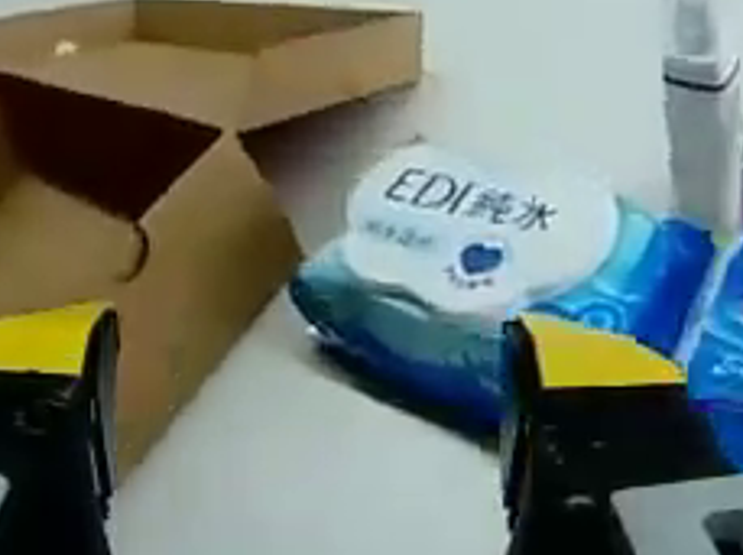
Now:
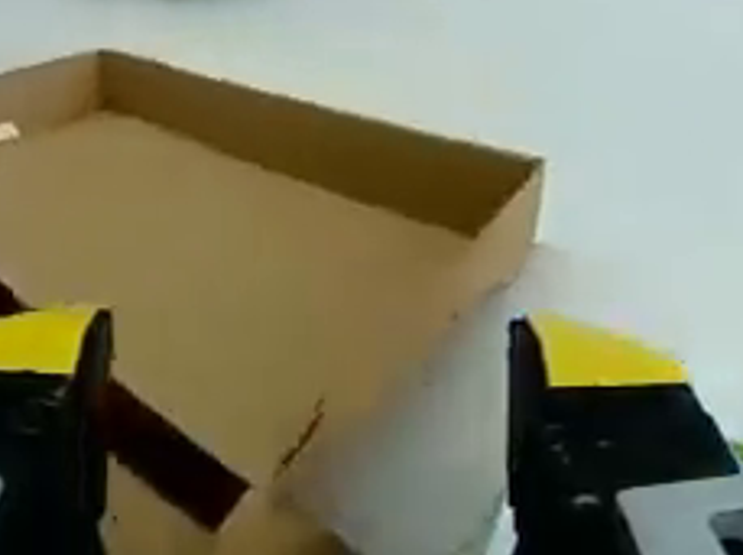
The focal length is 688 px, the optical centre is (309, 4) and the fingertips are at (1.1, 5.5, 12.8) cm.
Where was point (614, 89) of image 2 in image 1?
out of view
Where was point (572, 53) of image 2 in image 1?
out of view
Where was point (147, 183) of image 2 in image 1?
[170, 63]
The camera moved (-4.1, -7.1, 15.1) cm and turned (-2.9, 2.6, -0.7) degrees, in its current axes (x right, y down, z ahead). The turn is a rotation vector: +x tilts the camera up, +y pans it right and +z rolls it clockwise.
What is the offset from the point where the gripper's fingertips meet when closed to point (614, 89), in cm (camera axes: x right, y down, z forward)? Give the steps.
Same point in image 1: out of view, so can't triangulate
Depth: about 32.3 cm
Right of the camera: about 15.5 cm
Down from the camera: about 4.3 cm
Offset = (right, down, depth) - fingertips = (15.5, 4.3, 32.3) - (1.1, 5.5, 12.8) = (14.4, -1.2, 19.5) cm
Is that point where the fingertips would close? no
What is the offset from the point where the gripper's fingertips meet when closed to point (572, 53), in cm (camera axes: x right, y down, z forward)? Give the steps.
Same point in image 1: out of view, so can't triangulate
Depth: about 35.6 cm
Right of the camera: about 14.4 cm
Down from the camera: about 2.7 cm
Offset = (right, down, depth) - fingertips = (14.4, 2.7, 35.6) - (1.1, 5.5, 12.8) = (13.3, -2.8, 22.8) cm
Is that point where the fingertips would close? no
